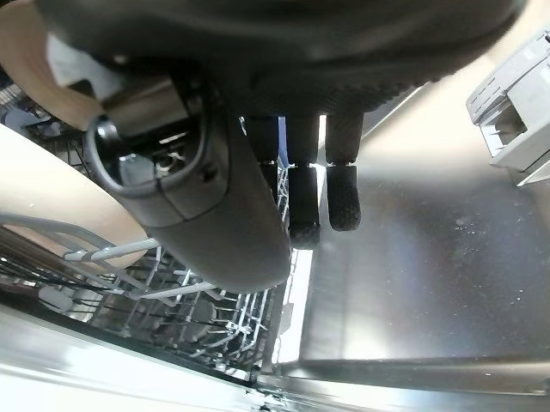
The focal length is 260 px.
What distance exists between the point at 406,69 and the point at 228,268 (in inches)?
2.72

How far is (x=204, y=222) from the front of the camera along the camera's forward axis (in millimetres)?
63

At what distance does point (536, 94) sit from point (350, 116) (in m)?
0.187

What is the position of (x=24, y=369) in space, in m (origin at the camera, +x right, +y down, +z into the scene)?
(-0.135, 0.084, 0.137)

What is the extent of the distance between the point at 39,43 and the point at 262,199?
194 mm

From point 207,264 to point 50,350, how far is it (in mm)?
151

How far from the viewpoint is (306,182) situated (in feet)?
0.438

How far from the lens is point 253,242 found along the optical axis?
7.8cm

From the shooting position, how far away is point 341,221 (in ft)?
0.430

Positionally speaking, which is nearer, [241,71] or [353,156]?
[241,71]

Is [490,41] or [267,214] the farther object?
[267,214]

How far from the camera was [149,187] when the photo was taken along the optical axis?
5.2cm

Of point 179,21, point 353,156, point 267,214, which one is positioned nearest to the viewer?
point 179,21

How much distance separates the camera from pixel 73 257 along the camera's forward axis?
0.627ft

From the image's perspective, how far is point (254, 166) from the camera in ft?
0.226

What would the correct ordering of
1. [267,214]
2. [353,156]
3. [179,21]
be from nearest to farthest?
[179,21] → [267,214] → [353,156]

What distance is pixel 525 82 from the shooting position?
0.197 metres

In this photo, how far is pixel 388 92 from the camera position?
0.060 metres

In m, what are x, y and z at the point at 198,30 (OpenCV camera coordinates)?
(-0.012, -0.029, 0.041)

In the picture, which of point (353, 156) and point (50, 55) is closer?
point (50, 55)

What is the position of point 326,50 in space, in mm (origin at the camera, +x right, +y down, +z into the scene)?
(9, -29, 45)

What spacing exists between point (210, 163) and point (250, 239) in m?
0.030
